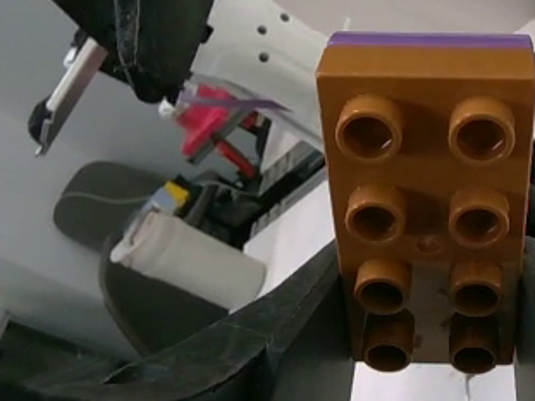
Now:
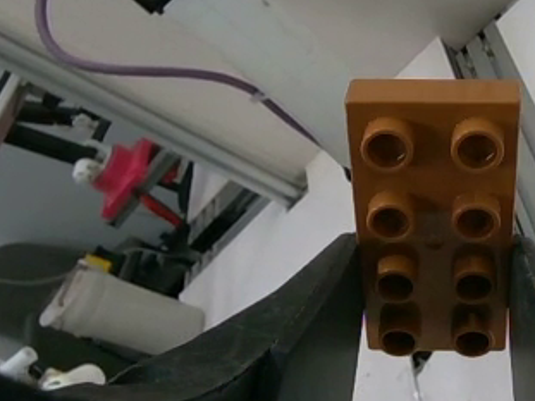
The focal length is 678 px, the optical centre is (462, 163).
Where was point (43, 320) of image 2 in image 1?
[114, 256]
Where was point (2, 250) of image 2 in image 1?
[92, 166]
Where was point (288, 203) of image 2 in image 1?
hidden
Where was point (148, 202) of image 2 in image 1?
[224, 148]
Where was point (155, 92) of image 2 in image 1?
hidden
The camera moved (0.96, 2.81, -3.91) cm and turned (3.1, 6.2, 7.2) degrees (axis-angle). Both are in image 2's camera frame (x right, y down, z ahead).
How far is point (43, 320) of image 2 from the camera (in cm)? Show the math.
In image 1: (114, 256)
Lens distortion: too large to triangulate
Estimated depth ~ 85.1 cm
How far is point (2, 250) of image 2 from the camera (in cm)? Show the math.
In image 1: (92, 166)
Lens distortion: too large to triangulate
Estimated depth ~ 243.2 cm
